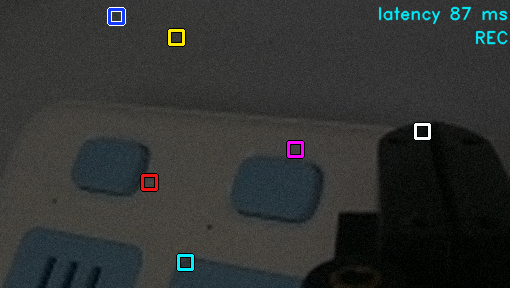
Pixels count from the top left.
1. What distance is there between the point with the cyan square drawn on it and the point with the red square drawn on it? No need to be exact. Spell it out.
Two centimetres.
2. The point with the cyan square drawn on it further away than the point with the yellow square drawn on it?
No.
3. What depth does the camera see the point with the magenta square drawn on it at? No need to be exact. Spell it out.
Thirteen centimetres.
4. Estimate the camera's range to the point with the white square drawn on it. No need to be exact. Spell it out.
Ten centimetres.
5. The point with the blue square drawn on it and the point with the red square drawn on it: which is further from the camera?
The point with the blue square drawn on it.
